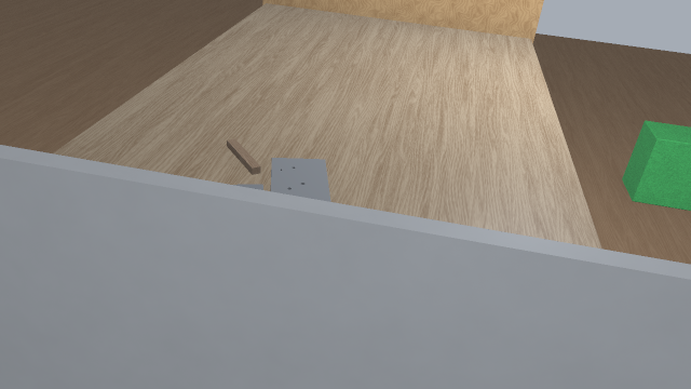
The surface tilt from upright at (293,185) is 90°.
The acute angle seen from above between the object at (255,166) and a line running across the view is 59°.
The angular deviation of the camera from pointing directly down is 59°.
